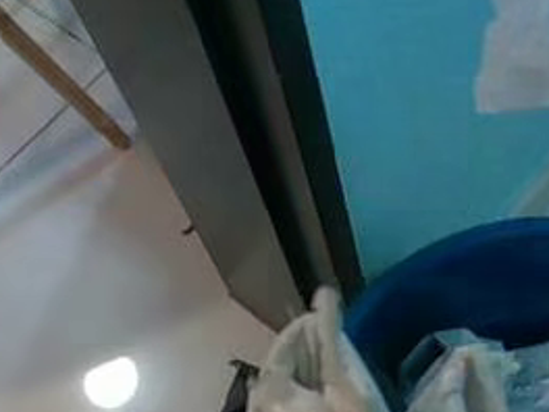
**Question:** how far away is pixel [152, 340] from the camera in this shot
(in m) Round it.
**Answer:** roughly 0.87 meters

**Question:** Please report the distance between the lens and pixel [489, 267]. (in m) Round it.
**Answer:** roughly 0.58 meters

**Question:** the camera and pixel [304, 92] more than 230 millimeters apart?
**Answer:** yes

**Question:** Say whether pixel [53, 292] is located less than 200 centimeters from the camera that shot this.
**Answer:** yes

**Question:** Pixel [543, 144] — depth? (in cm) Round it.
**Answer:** roughly 81 centimeters

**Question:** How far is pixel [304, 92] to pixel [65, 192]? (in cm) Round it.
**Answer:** roughly 59 centimeters

